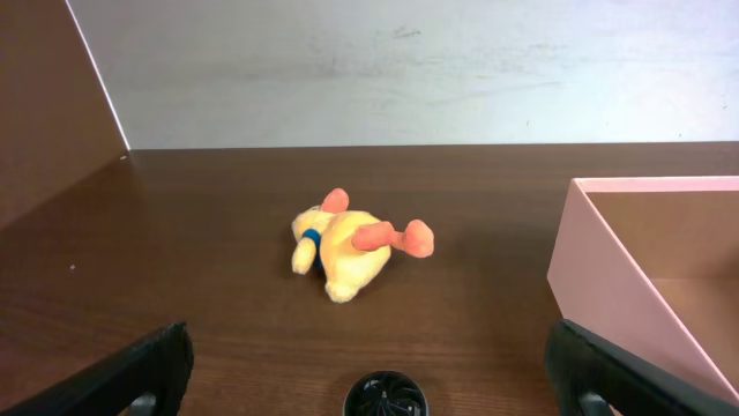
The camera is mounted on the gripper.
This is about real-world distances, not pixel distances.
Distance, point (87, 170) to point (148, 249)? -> 300 mm.
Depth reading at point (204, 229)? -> 447 mm.
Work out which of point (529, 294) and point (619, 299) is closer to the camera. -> Point (619, 299).
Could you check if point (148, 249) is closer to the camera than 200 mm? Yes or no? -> No.
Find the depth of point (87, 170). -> 605 mm.
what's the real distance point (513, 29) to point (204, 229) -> 480 mm.
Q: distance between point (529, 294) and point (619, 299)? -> 109 mm.
